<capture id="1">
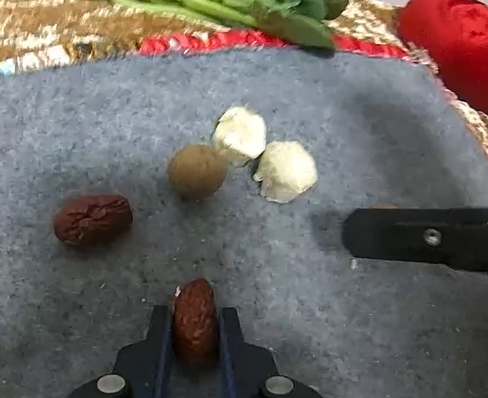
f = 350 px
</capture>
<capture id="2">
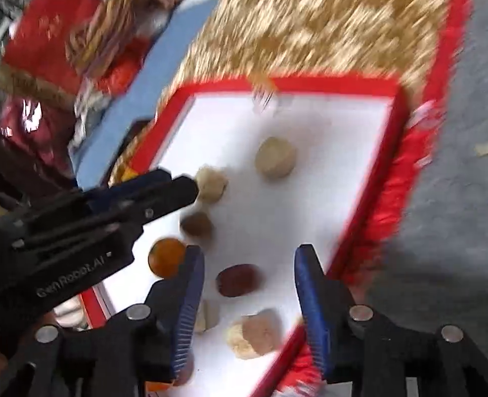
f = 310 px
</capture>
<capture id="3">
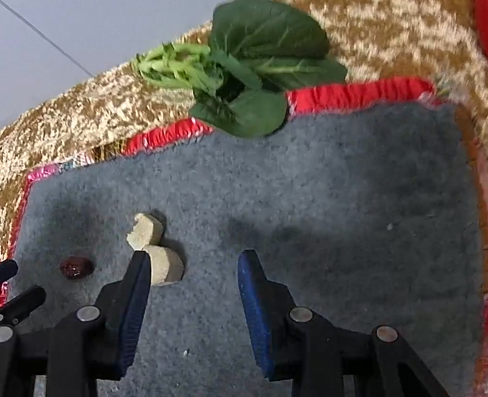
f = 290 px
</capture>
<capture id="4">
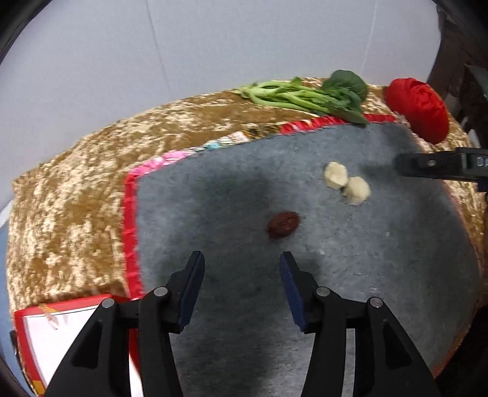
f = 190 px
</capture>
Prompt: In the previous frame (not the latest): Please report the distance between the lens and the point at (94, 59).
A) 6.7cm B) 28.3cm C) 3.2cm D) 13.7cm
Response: B) 28.3cm

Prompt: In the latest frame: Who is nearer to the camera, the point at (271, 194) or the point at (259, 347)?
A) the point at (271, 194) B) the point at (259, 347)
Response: B) the point at (259, 347)

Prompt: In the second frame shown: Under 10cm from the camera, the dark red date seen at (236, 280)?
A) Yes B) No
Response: B) No

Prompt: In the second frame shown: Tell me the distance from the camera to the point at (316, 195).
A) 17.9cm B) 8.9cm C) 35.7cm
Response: A) 17.9cm

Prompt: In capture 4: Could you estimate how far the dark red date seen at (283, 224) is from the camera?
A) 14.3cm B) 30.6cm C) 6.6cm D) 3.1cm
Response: A) 14.3cm

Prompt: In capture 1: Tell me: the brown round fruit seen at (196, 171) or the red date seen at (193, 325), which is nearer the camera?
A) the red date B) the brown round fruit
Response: A) the red date

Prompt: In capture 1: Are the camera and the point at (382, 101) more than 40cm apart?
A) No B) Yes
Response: A) No

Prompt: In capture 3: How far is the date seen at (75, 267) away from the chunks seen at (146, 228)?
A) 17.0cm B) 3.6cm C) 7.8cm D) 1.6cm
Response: C) 7.8cm

